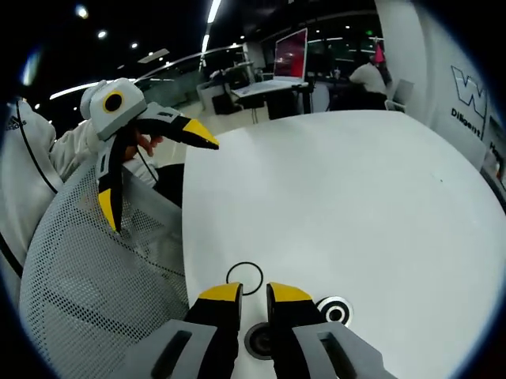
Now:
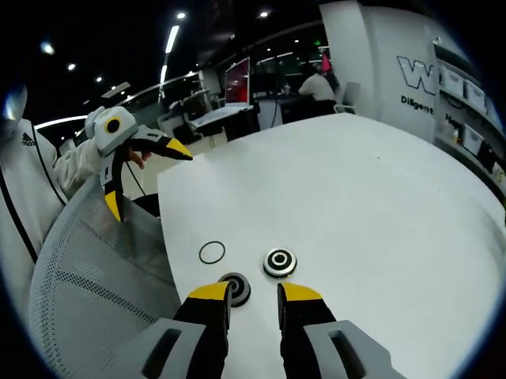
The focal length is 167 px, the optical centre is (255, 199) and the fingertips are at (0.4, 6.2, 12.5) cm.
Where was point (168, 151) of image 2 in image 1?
[184, 136]
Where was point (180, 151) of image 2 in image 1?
[200, 136]
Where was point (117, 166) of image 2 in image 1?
[118, 153]
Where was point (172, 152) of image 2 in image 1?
[190, 137]
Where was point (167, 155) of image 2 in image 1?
[183, 140]
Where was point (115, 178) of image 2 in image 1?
[112, 171]
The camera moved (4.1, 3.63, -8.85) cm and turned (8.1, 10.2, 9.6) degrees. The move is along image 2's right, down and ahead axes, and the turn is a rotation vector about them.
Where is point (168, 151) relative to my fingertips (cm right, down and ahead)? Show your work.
In image 1: (184, 136)
Lens distortion: too large to triangulate
Depth ≈ 22.3 cm
Right of the camera ≈ -13.4 cm
Down from the camera ≈ -7.2 cm
From the fingertips = (right, down, depth) - fingertips = (-13.4, -7.2, 22.3) - (0.4, 6.2, 12.5) = (-13.8, -13.4, 9.8) cm
Would the fingertips close on that exact spot? no
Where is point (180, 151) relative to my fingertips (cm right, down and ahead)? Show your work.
In image 1: (200, 136)
Lens distortion: too large to triangulate
Depth ≈ 21.9 cm
Right of the camera ≈ -10.9 cm
Down from the camera ≈ -6.9 cm
From the fingertips = (right, down, depth) - fingertips = (-10.9, -6.9, 21.9) - (0.4, 6.2, 12.5) = (-11.3, -13.1, 9.4) cm
Would the fingertips close on that exact spot? no
